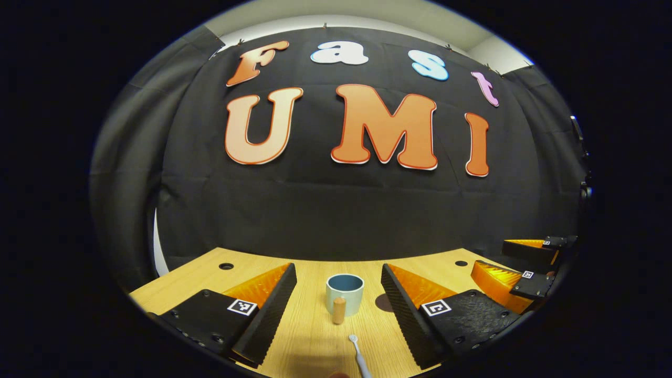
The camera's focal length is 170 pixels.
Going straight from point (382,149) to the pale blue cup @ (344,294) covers 48.9 centimetres.
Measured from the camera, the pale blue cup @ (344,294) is 28.7 centimetres away.
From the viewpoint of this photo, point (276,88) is 49.7 centimetres away.
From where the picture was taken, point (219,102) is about 48.8 centimetres away.
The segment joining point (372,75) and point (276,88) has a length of 38.1 centimetres.
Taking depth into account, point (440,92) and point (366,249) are 79.8 centimetres apart.
